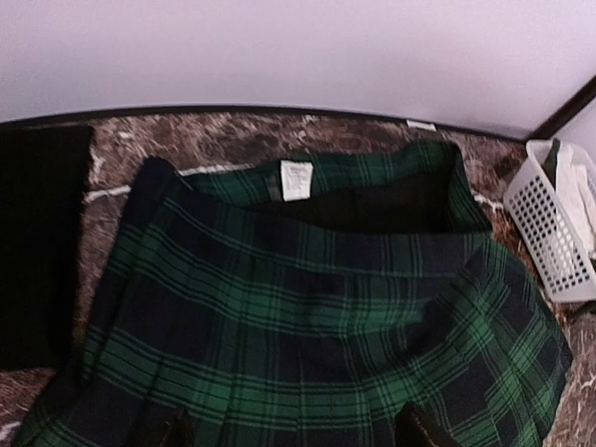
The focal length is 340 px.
You point straight at the black cloth at (x=30, y=170) after moving 24.5 centimetres left and 4.4 centimetres up.
The distance separating the tartan at (x=292, y=333) from the fingertips is 19.0 centimetres.
Along where the gripper points, the separation between its tips and the black cloth at (x=30, y=170) is 19.6 centimetres.
Right now, the label at (x=294, y=172) is 27.4 centimetres from the gripper tips.
